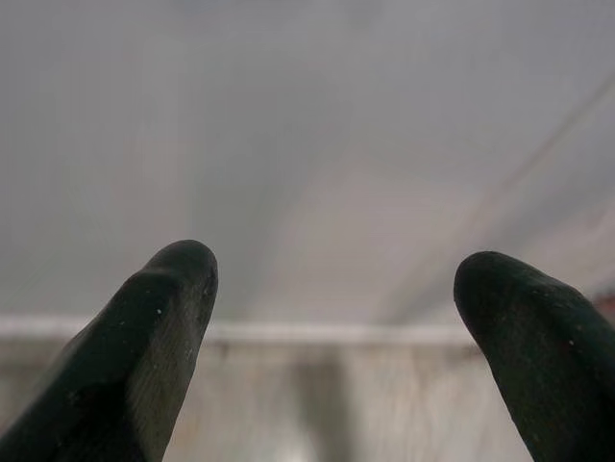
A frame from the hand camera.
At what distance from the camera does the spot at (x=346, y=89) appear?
That's 22.1 centimetres.
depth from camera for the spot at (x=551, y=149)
It's roughly 28.2 centimetres from the lens.
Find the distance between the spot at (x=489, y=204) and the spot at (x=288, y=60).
I get 23.1 centimetres.
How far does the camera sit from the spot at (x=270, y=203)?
It's 31.9 centimetres away.
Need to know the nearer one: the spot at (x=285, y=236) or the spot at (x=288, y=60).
The spot at (x=288, y=60), by the look of it.
